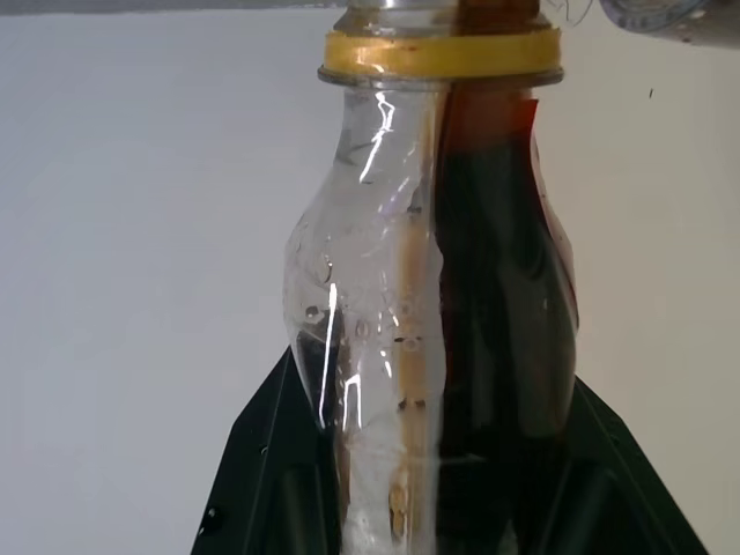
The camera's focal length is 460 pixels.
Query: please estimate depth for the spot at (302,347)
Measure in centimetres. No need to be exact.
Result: approximately 7cm
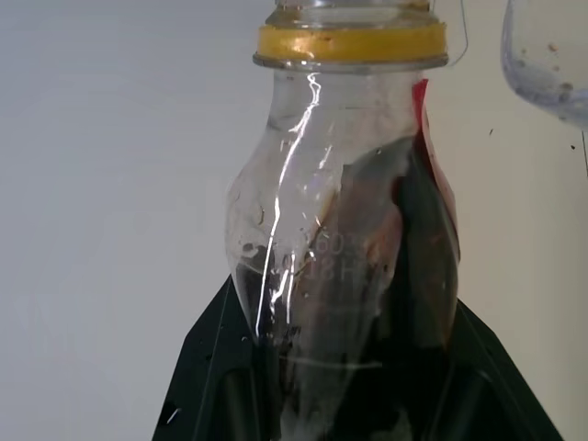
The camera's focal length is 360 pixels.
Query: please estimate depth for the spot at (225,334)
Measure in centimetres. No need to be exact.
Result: approximately 7cm
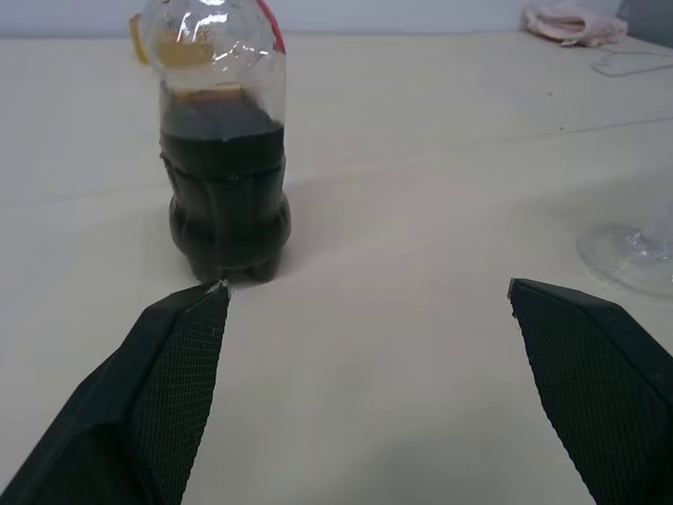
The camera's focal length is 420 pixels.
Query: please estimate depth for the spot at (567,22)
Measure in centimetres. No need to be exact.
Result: approximately 68cm
